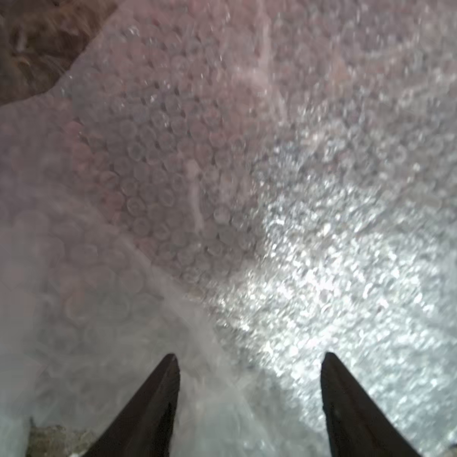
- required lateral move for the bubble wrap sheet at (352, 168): right
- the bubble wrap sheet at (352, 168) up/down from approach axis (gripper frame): 1.9 in up
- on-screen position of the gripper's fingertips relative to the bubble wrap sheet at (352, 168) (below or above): below
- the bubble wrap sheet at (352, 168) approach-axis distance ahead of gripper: 3.0 in
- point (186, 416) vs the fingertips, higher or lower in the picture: lower
